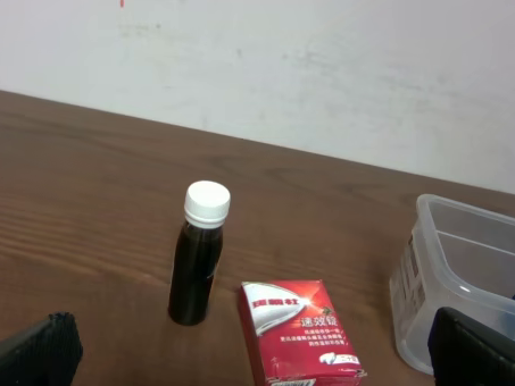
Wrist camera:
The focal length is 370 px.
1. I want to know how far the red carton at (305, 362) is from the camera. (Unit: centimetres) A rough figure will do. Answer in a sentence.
Relative to the camera, the red carton at (305, 362) sits at a depth of 24 centimetres.
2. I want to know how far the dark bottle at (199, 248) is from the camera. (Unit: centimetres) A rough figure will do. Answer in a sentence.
Relative to the camera, the dark bottle at (199, 248) sits at a depth of 25 centimetres.
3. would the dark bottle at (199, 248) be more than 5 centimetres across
no
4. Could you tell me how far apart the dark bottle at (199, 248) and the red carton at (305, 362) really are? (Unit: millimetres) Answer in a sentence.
The dark bottle at (199, 248) and the red carton at (305, 362) sit about 102 millimetres from each other.
